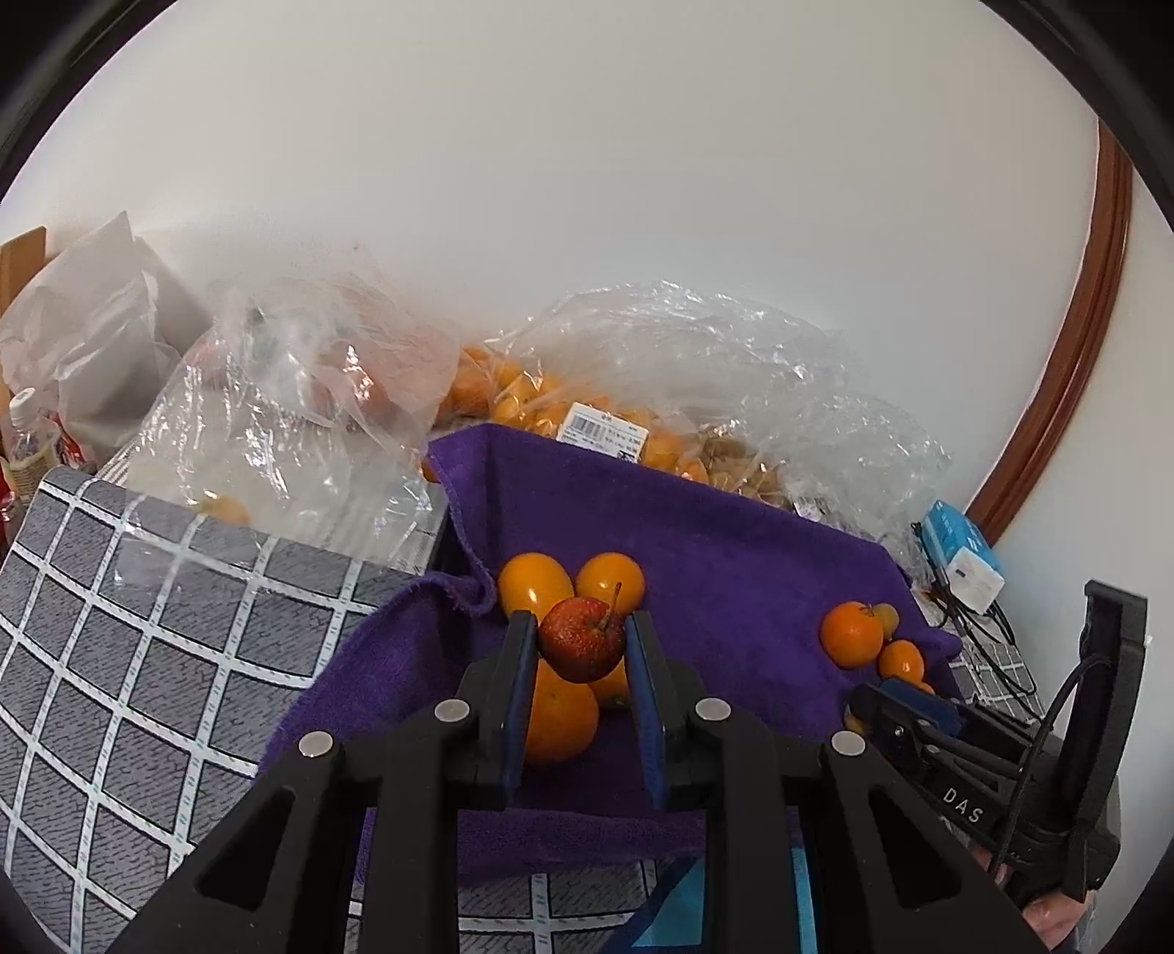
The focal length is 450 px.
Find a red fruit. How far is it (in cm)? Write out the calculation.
Position in the image: (580, 634)
Edge pixels: (581, 596), (581, 682)
Span in pixels = 682 - 596 = 86 px
Actual span: about 2.2 cm
Depth = focal length * actual span / span in pixels = 450 * 2.2 / 86 = 11.5 cm
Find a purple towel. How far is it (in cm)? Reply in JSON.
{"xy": [743, 581], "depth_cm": 27.1}
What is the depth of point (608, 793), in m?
0.143
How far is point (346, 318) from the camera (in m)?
0.228
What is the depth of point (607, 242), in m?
0.330
